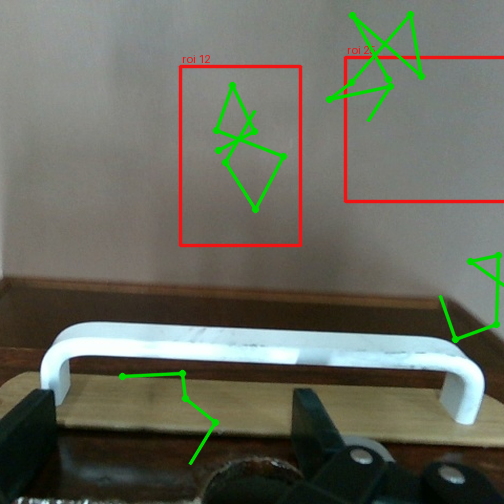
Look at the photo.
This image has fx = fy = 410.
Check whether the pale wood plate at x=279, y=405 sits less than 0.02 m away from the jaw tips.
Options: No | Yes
No

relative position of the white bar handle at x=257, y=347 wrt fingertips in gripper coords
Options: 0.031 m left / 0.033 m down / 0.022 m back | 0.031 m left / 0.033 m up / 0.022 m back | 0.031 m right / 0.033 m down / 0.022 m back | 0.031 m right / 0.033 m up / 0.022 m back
0.031 m right / 0.033 m up / 0.022 m back

